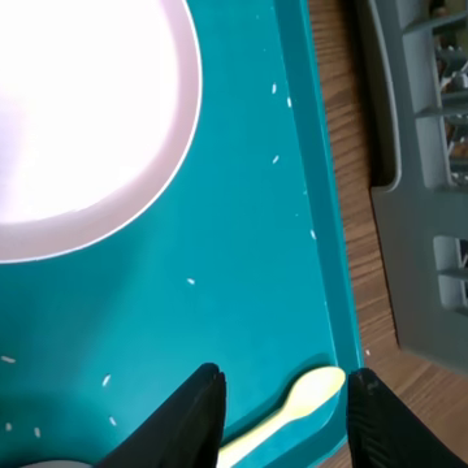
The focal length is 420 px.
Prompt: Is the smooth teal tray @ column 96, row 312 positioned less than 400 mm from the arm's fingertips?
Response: yep

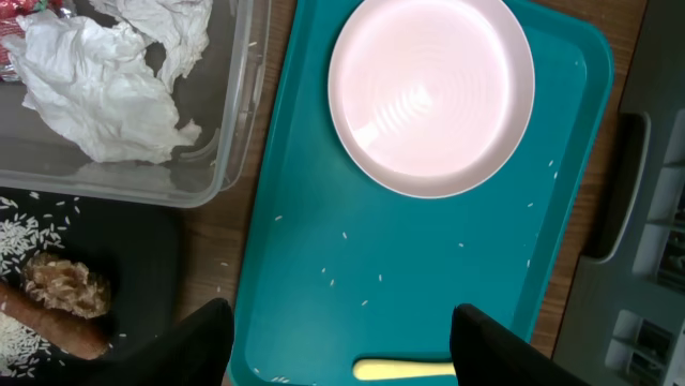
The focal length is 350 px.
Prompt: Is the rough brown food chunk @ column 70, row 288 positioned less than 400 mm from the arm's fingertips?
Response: yep

